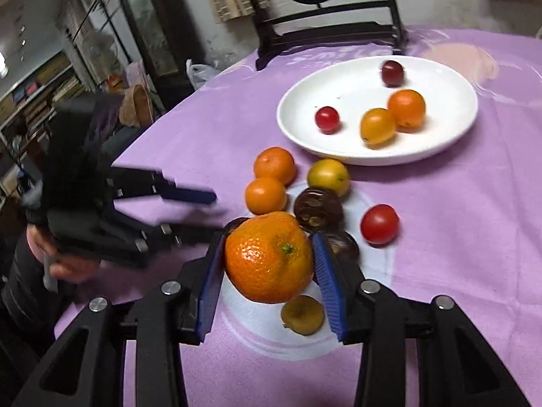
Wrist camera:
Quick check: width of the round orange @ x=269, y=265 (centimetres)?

4 centimetres

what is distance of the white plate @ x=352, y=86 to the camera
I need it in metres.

Roughly 0.36 metres.

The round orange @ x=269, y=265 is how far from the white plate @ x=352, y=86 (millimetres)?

I'd say 336 millimetres.

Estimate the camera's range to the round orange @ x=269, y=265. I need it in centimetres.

I'd estimate 10 centimetres.

